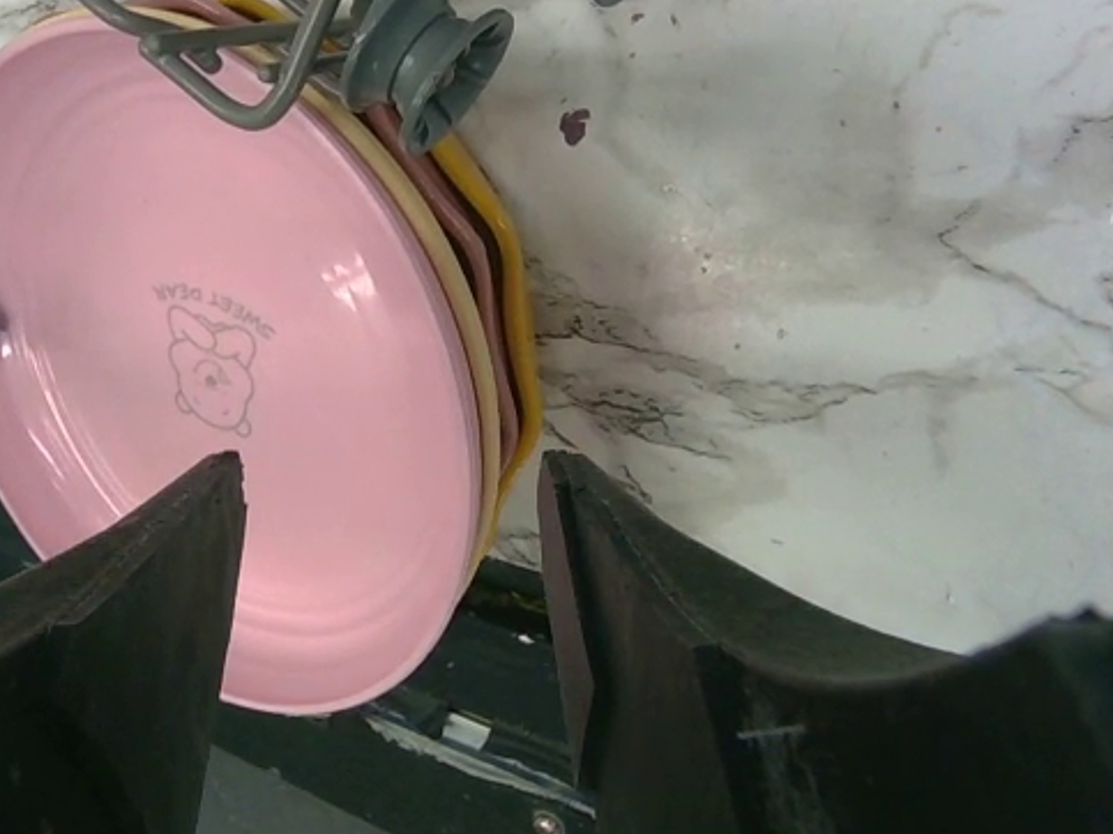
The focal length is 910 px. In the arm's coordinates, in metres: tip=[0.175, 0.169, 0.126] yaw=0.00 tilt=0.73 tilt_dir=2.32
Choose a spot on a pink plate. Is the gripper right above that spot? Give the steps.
Pink plate: at (201, 289)
Where the gripper would land: (634, 295)
Error right in the image ≈ -0.112 m
Error up in the image ≈ -0.001 m
Image right, in the arm's axes = (cos(yaw), sin(yaw)) = (cos(0.00), sin(0.00)) = (1.000, 0.000)
Image up, in the arm's axes = (-sin(yaw), cos(yaw)) = (0.000, 1.000)
Move = error right · image right + error up · image up = -0.112 · (1.000, 0.000) + (-0.001) · (0.000, 1.000) = (-0.112, -0.001) m
Target = tip + move = (0.175, 0.169) + (-0.112, -0.001) = (0.063, 0.168) m
Length of the move = √((-0.112)² + (-0.001)²) = 0.112 m
Lined up (within 0.02 m)? 0.112 ≥ 0.02, so no
